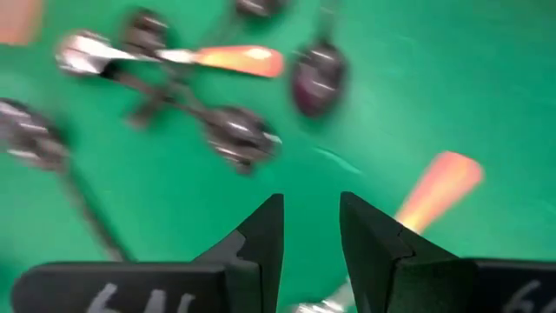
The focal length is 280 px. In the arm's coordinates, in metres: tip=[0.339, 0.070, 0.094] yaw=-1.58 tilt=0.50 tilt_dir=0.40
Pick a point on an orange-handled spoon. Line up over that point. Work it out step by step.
Orange-handled spoon: pixel (430, 193)
Where the gripper would land: (324, 196)
Gap right in the image ~ 0.072 m
Gap up in the image ~ 0.002 m
Image right, in the arm's axes = (cos(yaw), sin(yaw)) = (cos(-1.58), sin(-1.58)) = (-0.009, -1.000)
Image up, in the arm's axes = (-sin(yaw), cos(yaw)) = (1.000, -0.009)
Move = gap right * image right + gap up * image up = 0.072 * (-0.009, -1.000) + 0.002 * (1.000, -0.009) = (0.001, -0.072) m
Target = tip + move = (0.339, 0.070) + (0.001, -0.072) = (0.340, -0.002) m
Distance to move = sqrt(0.001**2 + (-0.072)**2) = 0.072 m
Lined up to begin with (within 0.02 m)? 0.072 >= 0.02, so no
